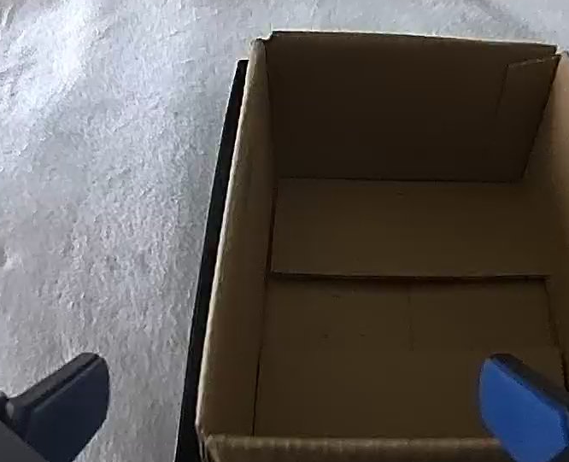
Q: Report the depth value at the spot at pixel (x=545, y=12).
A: 45.5 cm.
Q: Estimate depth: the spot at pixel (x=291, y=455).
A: 15.7 cm.
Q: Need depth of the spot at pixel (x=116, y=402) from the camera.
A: 25.9 cm.
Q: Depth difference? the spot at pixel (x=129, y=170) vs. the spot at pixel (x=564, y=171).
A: 10.4 cm.
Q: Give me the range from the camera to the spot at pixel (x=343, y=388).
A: 25.1 cm.
